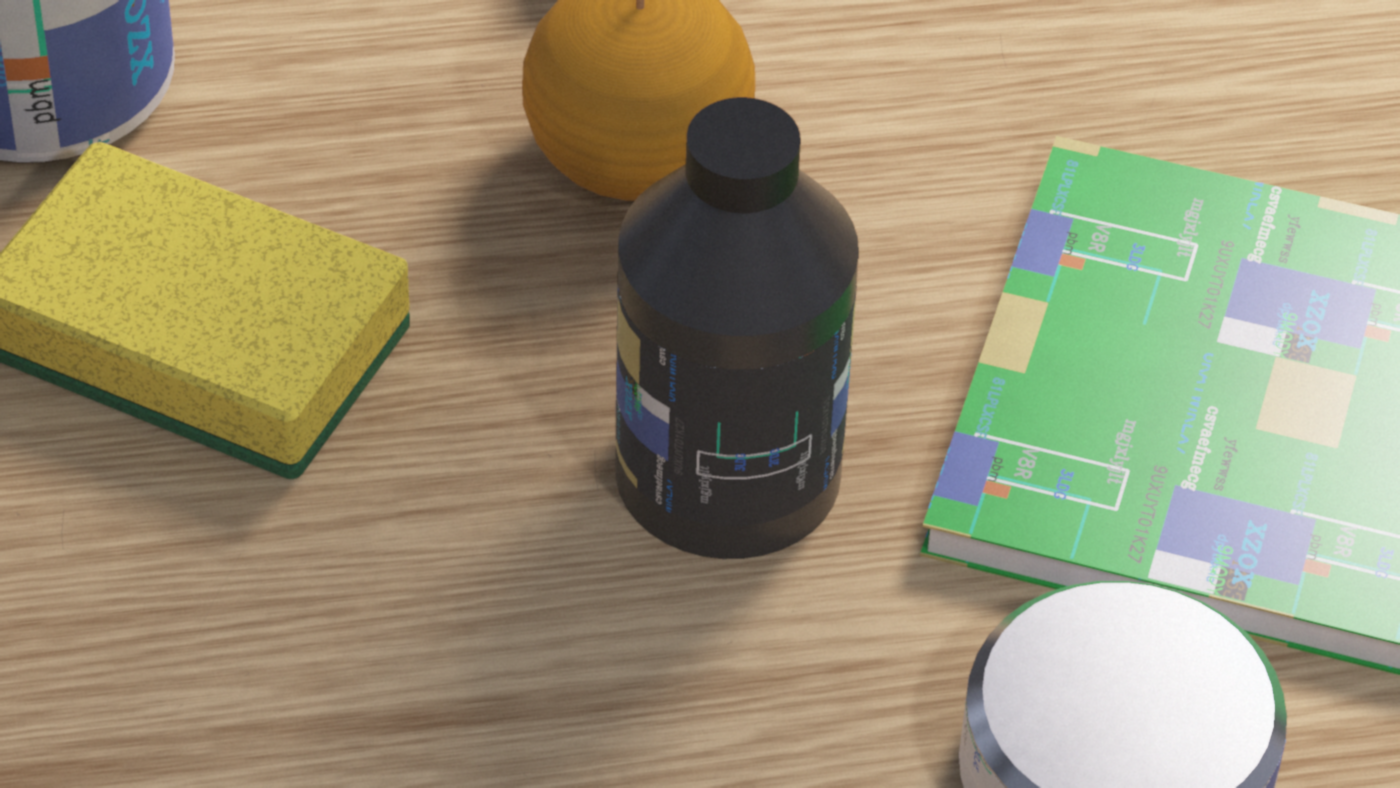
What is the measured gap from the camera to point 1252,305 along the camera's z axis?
1195mm

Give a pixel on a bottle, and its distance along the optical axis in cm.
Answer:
(734, 340), 107.5 cm

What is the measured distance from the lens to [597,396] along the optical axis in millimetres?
1184

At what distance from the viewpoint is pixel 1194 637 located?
1.09 m

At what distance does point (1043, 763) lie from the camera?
1.06 m

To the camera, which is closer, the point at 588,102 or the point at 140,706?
the point at 140,706

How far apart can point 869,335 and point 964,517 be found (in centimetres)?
8.5

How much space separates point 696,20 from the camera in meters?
1.20

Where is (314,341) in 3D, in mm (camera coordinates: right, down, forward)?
(-110, -15, 1157)

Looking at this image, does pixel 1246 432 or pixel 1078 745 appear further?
pixel 1246 432

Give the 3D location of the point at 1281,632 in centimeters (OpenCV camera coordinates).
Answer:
(16.1, 6.6, 112.9)

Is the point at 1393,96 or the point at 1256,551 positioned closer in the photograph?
the point at 1256,551

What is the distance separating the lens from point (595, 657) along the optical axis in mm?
1122

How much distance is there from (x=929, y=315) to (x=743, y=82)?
8.9 cm

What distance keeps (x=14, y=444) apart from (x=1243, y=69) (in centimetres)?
40.2

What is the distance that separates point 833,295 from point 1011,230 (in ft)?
0.53

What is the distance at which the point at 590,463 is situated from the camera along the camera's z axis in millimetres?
1167

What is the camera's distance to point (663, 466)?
112.4 centimetres
